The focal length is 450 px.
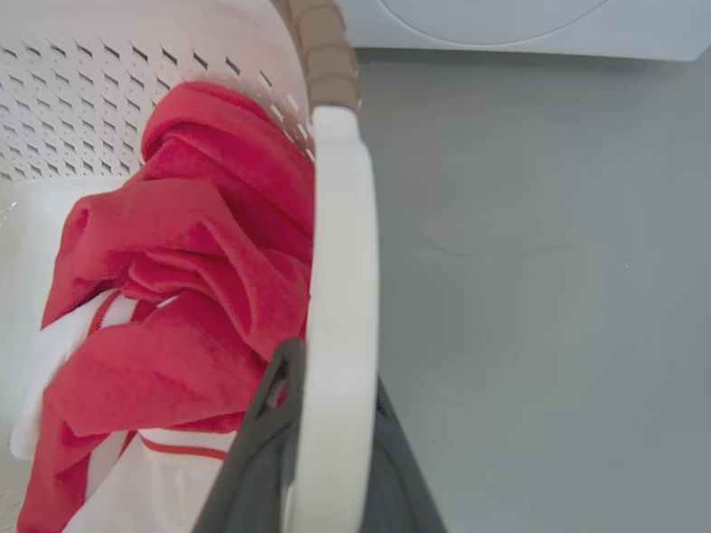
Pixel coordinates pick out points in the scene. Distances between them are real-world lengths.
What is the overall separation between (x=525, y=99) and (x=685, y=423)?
0.551ft

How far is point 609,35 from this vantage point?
7.66 inches

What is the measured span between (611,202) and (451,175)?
0.075 metres

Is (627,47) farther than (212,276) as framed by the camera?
Yes

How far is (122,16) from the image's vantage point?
0.478 feet

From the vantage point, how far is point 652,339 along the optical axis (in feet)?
0.699

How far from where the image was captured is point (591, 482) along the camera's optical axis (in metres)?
0.208

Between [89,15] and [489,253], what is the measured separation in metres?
0.198

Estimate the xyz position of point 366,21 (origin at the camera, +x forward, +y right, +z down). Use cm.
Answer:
(20.6, 0.5, -11.2)

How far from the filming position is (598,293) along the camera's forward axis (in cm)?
21.9

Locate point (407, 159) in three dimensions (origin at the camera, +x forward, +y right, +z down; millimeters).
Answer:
(241, 27, -57)

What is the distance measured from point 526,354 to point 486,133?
112 millimetres

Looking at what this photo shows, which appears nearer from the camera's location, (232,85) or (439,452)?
(232,85)

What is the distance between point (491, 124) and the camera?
23.7cm

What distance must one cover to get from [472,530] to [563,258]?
13.6 centimetres

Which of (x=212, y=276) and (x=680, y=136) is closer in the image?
(x=212, y=276)

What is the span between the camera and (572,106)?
233 mm

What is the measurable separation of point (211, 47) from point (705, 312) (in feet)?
0.769

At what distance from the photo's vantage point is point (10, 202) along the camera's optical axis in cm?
23.9

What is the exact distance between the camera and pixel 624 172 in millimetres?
225

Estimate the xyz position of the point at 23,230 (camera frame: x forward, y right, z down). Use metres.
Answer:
(0.240, -0.193, -0.021)
